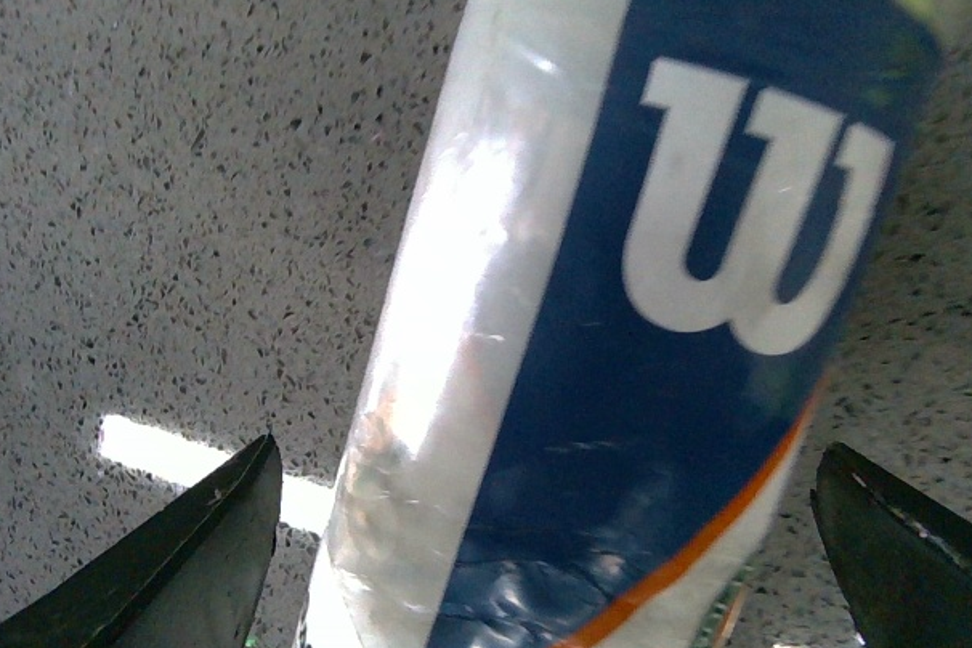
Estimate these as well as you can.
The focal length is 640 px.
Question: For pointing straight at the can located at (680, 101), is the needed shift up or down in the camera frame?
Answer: up

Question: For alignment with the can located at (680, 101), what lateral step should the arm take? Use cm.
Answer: right: 1.5 centimeters

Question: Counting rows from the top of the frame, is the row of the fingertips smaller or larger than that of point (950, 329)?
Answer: larger

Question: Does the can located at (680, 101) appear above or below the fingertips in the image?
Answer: above

